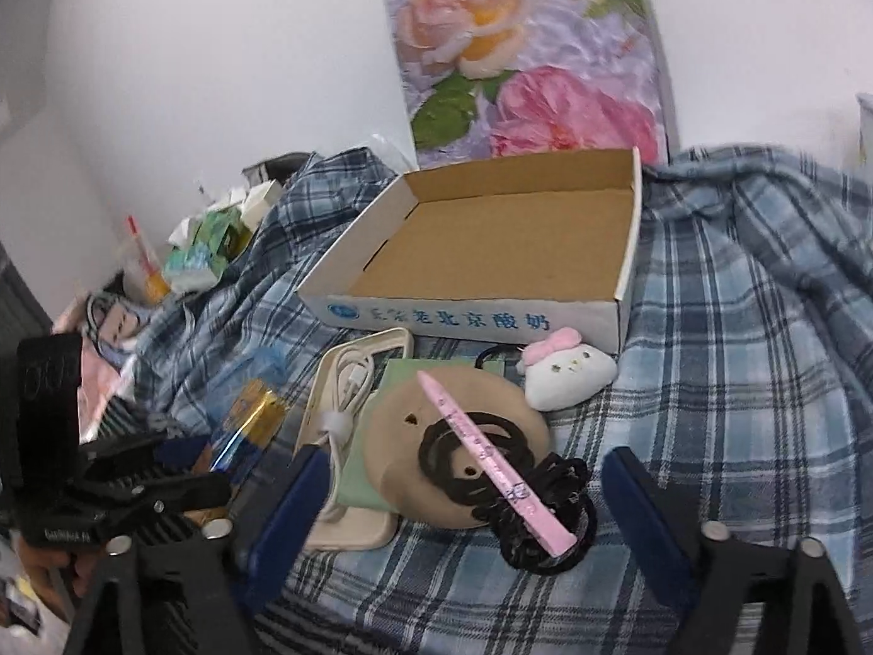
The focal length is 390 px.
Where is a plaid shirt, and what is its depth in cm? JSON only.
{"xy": [783, 385], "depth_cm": 13.4}
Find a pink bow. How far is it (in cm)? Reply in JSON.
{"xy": [563, 340], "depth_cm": 17.2}
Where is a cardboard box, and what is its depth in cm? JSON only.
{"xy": [511, 248], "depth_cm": 28.6}
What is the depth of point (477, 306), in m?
0.20
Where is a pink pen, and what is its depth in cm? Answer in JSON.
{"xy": [552, 536], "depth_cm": 11.1}
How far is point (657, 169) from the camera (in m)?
0.27
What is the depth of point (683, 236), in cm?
23.9
